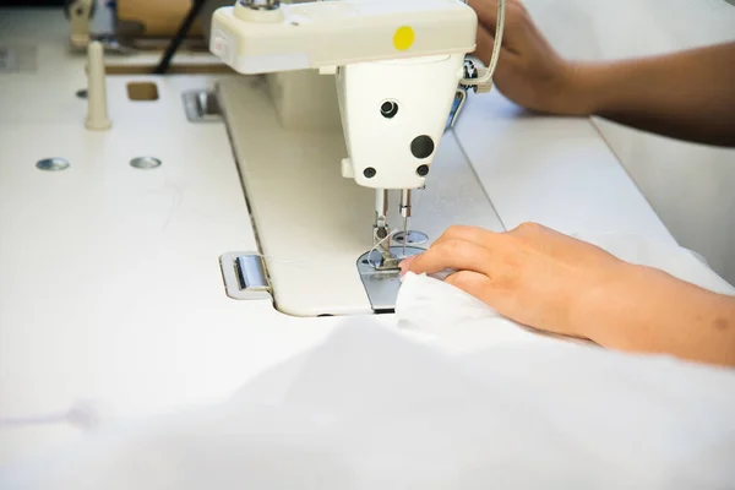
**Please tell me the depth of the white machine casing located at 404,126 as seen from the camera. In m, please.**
1.21m

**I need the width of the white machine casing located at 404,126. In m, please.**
0.09m

